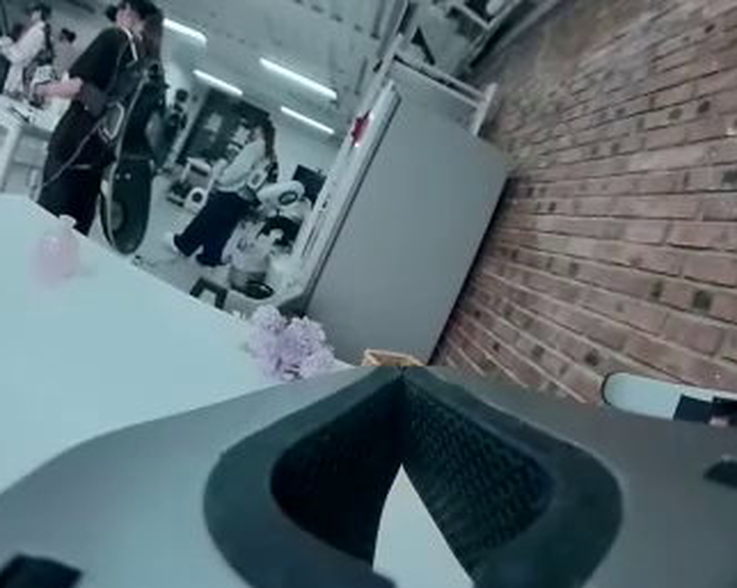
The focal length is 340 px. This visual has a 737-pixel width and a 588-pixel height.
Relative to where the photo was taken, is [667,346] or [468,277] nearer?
[667,346]

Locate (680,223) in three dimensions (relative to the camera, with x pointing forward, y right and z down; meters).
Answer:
(0.527, 0.616, -0.102)

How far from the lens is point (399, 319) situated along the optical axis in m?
1.24

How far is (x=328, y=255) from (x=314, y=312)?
7.87 inches

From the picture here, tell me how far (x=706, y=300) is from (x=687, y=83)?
1.735ft

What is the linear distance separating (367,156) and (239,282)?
2132 mm

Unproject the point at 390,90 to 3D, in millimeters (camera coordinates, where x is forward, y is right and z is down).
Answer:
(1019, 66, -676)

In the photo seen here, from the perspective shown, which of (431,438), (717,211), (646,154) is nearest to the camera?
(431,438)

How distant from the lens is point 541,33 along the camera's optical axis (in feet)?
4.36

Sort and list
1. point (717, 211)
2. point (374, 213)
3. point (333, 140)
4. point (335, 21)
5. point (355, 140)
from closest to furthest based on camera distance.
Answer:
1. point (717, 211)
2. point (374, 213)
3. point (355, 140)
4. point (335, 21)
5. point (333, 140)

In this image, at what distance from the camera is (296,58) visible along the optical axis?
3.87 m

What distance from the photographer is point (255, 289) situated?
276.8 centimetres

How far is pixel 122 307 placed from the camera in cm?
55.3

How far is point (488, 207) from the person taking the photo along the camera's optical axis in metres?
1.18

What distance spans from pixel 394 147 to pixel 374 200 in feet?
0.64

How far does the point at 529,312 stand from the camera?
37.09 inches

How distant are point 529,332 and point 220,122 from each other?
15.636ft

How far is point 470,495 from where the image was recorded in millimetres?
89

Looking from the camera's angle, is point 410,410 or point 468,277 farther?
point 468,277

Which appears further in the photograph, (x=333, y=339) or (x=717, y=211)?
(x=333, y=339)

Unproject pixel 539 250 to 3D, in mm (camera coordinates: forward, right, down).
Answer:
(980, 516, -114)

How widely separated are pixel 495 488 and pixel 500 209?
136.2 centimetres

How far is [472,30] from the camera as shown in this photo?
6.047 feet
